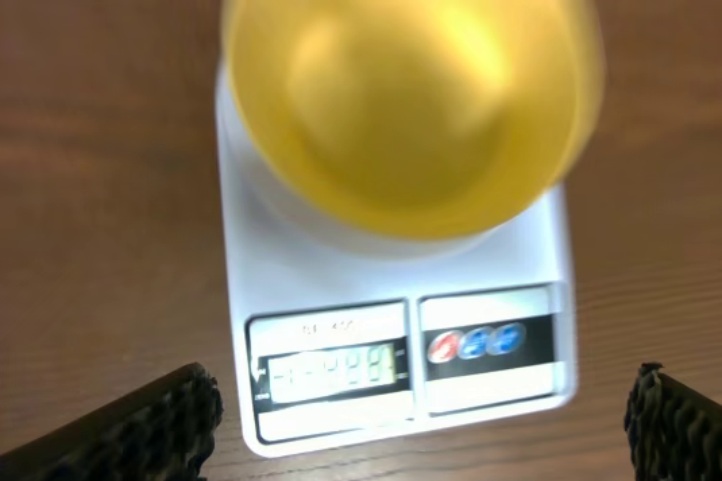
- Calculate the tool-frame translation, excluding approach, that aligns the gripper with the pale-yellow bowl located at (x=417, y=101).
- Shift 0.4 centimetres to the left and 4.5 centimetres up.
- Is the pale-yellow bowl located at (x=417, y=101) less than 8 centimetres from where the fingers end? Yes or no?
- no
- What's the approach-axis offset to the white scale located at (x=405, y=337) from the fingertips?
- 8.5 centimetres.
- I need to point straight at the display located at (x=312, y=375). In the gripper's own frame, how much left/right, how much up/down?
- In the end effector's frame, pointing the fingers straight at the display located at (x=312, y=375) calls for a shift of 4.8 centimetres to the left and 6.0 centimetres down.
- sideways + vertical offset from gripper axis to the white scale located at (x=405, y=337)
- In the gripper frame, pointing the fingers straight at the white scale located at (x=405, y=337) calls for a shift of 0.9 centimetres to the left and 5.1 centimetres down.
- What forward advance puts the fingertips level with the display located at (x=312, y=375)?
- Looks like 7.1 centimetres.
